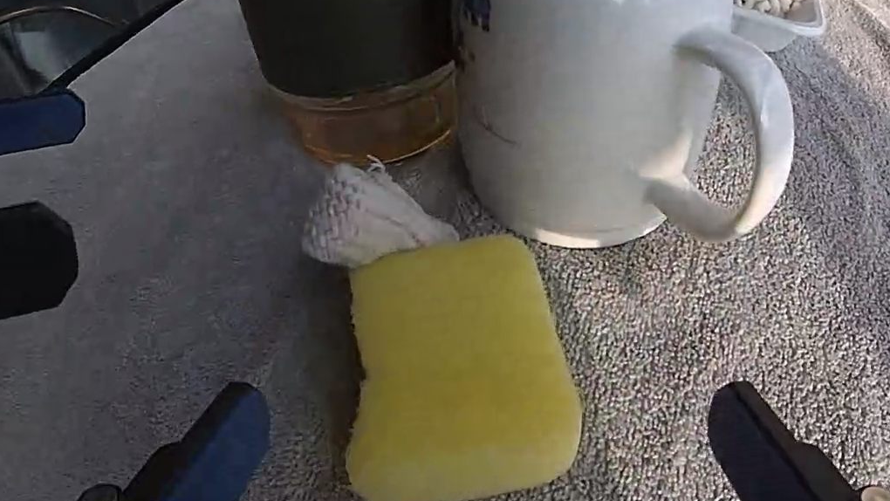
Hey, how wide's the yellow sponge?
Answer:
Somewhere near 2.0 inches.
